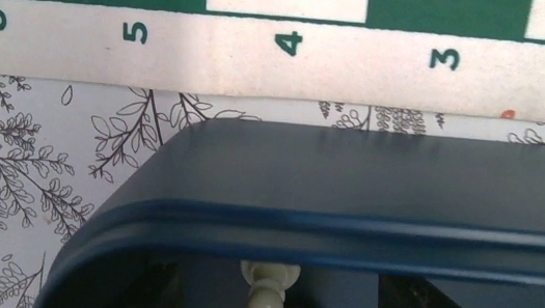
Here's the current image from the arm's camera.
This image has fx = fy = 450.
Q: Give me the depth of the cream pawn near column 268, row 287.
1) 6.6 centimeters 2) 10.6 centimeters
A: 2
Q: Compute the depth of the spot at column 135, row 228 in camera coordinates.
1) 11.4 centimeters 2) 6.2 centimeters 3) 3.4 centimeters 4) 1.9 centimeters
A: 2
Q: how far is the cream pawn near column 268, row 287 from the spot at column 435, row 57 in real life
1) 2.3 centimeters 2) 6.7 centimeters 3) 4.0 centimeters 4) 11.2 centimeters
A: 2
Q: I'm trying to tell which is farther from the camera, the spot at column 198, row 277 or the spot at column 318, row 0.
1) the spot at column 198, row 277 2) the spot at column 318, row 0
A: 1
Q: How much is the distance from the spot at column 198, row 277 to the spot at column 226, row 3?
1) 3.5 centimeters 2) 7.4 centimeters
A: 2
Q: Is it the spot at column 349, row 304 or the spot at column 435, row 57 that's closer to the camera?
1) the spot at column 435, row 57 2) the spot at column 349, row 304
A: 1
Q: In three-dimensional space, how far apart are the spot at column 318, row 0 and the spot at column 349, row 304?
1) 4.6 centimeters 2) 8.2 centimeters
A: 2
